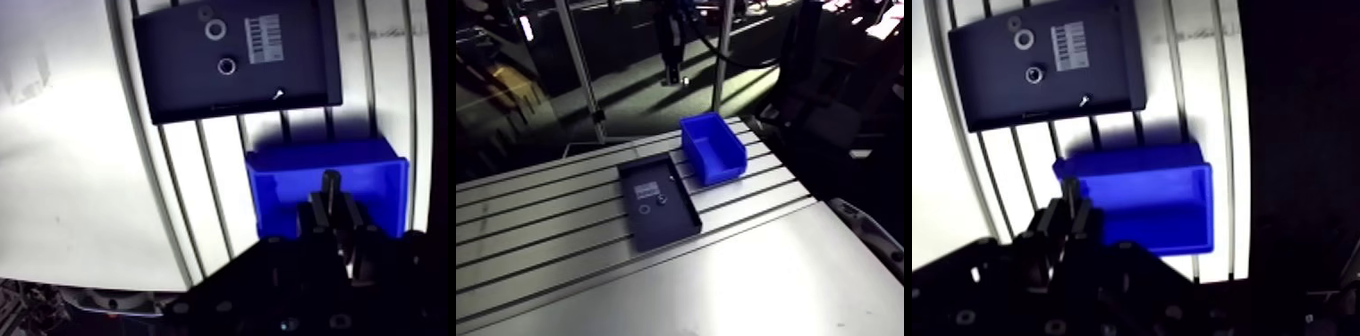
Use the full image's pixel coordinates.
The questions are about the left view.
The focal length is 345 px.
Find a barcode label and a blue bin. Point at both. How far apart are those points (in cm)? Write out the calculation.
Barcode label: pixel (264, 37), depth ≈ 34.1 cm
Blue bin: pixel (284, 188), depth ≈ 41.9 cm
Gap in the image plane ≈ 16.2 cm
Depth gap = 41.9 − 34.1 = 7.8 cm
Straight-line distance = √(gap in the image plane² + depth gap²) = √(16.2² + 7.8²) = 18.0 cm
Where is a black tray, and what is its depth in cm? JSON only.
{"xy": [178, 84], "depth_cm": 37.1}
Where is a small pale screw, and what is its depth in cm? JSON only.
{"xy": [279, 92], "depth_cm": 35.8}
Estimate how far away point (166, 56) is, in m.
0.36
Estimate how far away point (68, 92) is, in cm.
37.5
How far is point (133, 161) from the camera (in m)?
0.41
